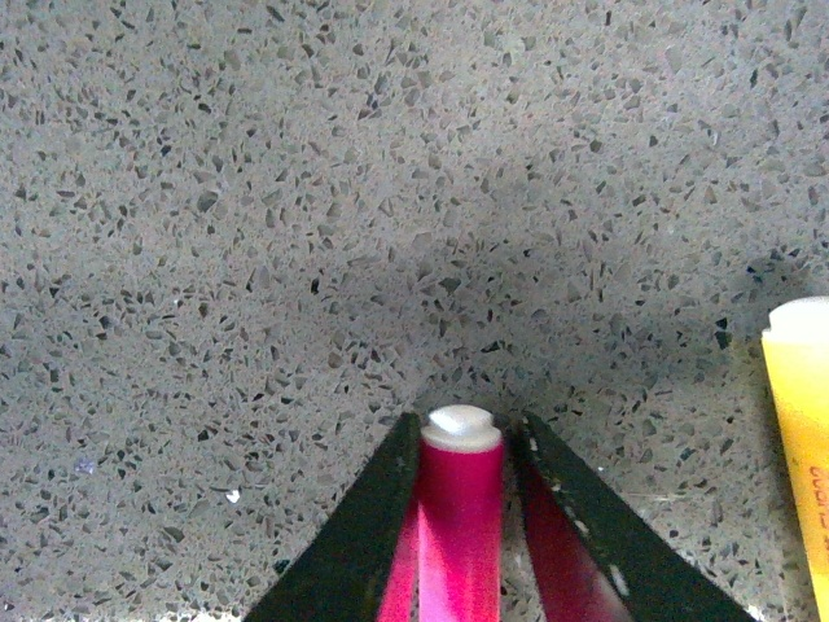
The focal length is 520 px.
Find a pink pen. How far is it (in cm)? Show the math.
Location: (461, 446)
Opposite edges: (419, 513), (501, 515)
Size in the image = √((501 − 419)² + (515 − 513)²) = 82 px
Actual size ≈ 1.4 cm
Distance from the camera = focal length × actual size / size in the image = 520 × 1.4 / 82 = 8.9 cm
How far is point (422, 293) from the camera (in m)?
0.098
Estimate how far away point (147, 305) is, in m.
0.104
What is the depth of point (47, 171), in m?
0.103
